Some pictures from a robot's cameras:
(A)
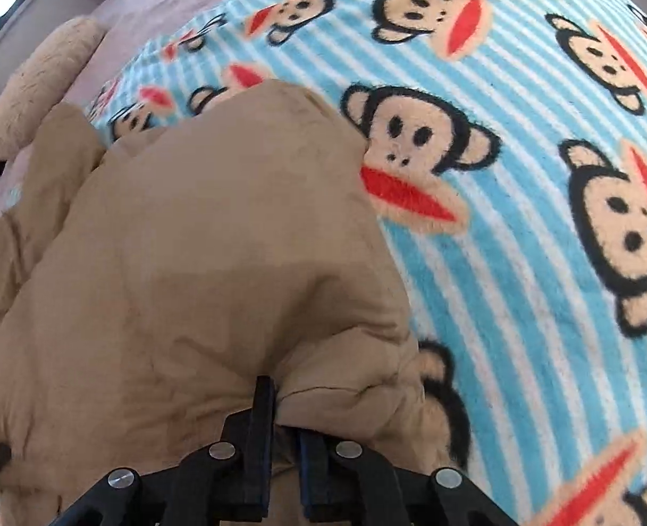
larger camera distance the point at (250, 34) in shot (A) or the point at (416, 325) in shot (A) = the point at (250, 34) in shot (A)
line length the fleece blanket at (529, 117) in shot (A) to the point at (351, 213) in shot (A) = 9.7cm
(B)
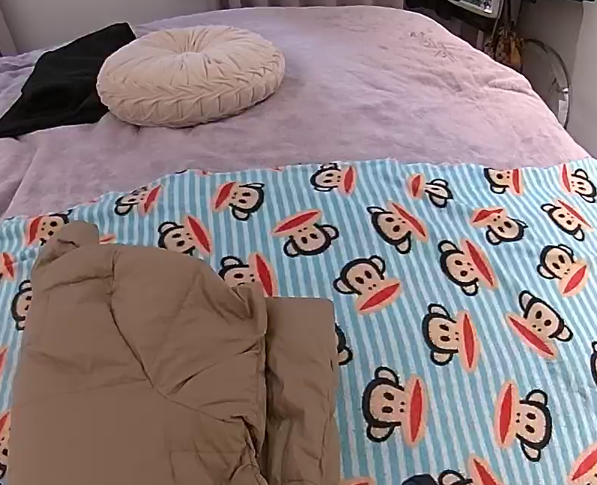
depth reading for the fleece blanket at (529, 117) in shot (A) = 11.3cm
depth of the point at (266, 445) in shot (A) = 7.1cm
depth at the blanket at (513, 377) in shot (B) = 45.5cm
